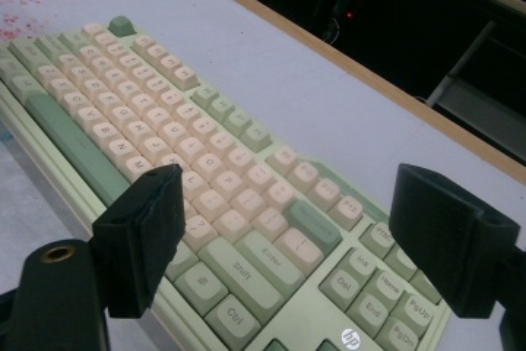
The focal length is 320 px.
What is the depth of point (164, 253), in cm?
8.2
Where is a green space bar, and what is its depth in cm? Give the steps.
Pixel: (95, 170)
Endpoints: (65, 154), (86, 136)
Size in pixels = sqrt((86 - 65)**2 + (154 - 136)**2) = 28 px
True size ~ 1.6 cm
Distance from the camera = focal length * true size / size in pixels = 320 * 1.6 / 28 = 18.3 cm
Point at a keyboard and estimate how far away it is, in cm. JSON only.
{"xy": [291, 277], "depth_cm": 17.2}
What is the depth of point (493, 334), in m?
0.218
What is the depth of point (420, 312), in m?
0.173
